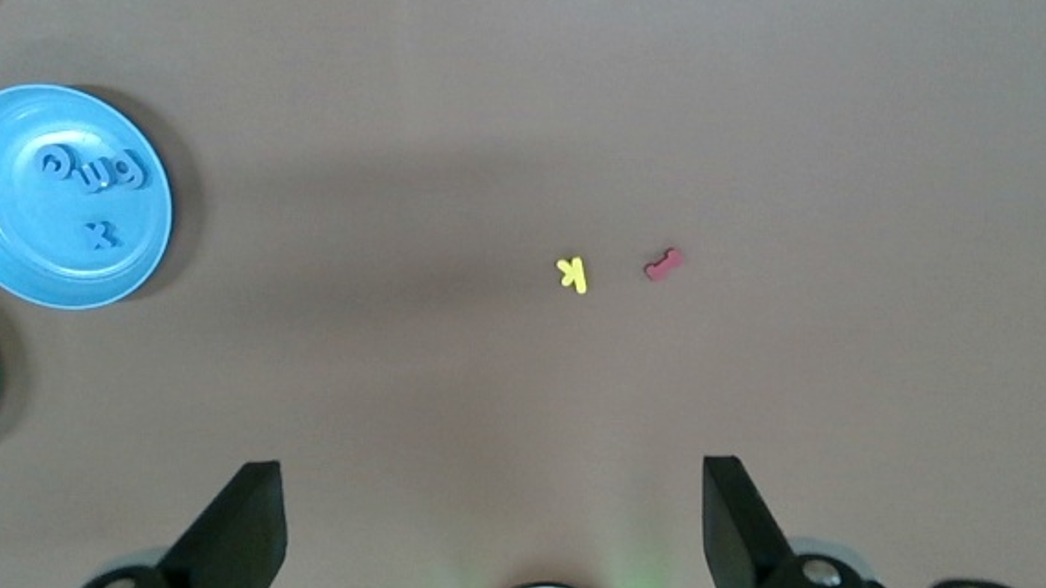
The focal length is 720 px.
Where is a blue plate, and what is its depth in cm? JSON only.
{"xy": [59, 198], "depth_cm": 62.6}
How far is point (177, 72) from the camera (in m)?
0.608
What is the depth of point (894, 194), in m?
0.622
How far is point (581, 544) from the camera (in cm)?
70.9
